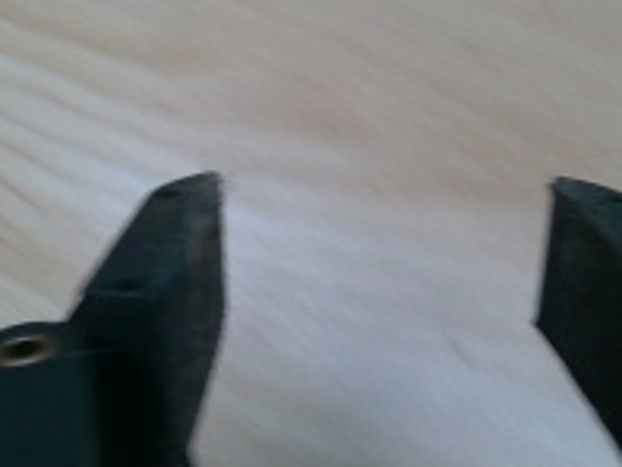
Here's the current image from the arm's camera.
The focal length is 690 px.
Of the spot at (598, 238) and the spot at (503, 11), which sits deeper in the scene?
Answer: the spot at (503, 11)
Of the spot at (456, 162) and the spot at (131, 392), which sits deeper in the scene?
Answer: the spot at (456, 162)
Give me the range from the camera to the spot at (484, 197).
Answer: 18.2 cm
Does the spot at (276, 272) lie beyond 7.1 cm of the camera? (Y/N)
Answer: Y
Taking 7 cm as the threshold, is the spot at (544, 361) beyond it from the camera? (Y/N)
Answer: Y
